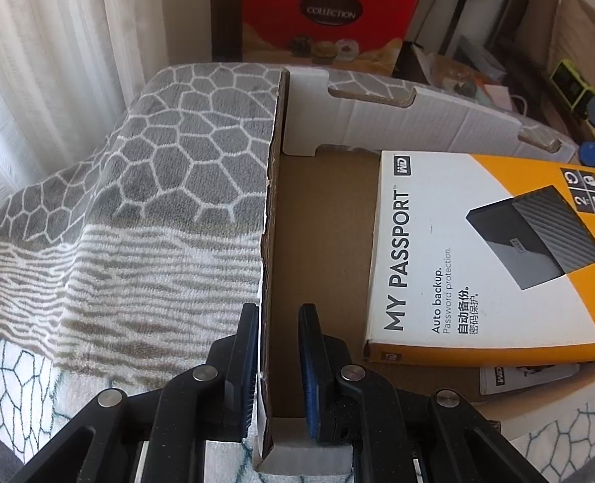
Does the gap between the lens and the spot at pixel (24, 193) exceed 4in? Return a boolean.
true
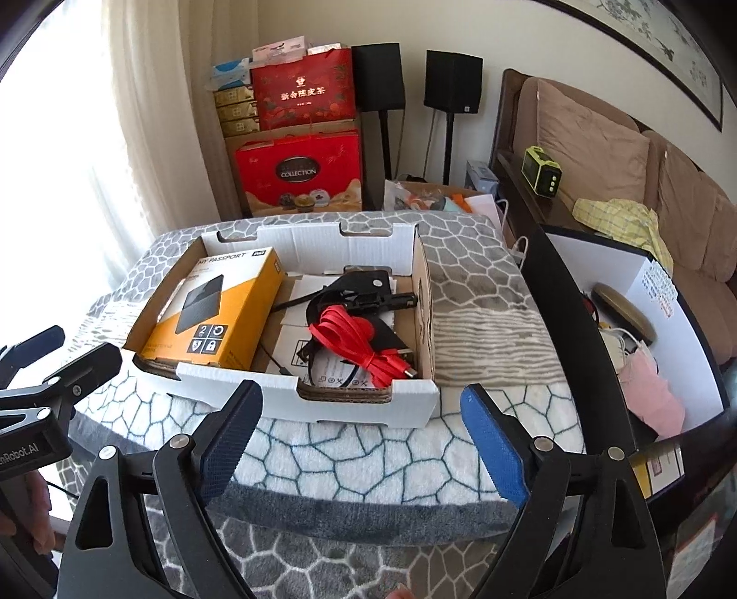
Does the gap between the lens and the spot at pixel (323, 120) exceed 60in? Return a boolean.
false
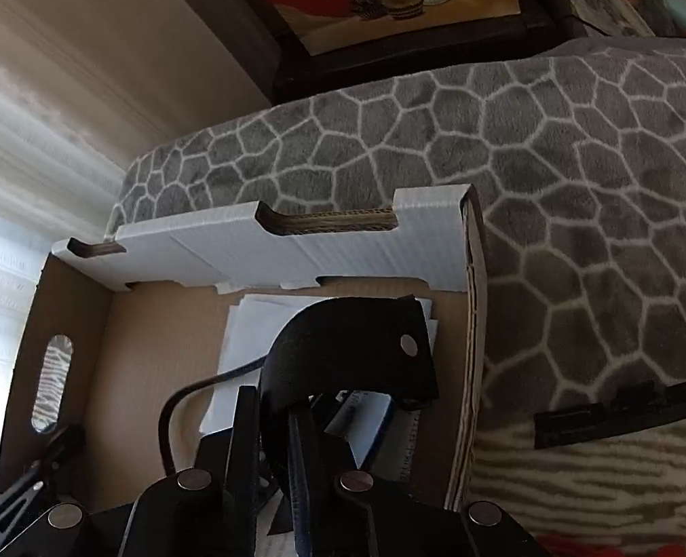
Does the gap between the lens and the spot at pixel (492, 275) exceed 11in? Return a boolean.
false
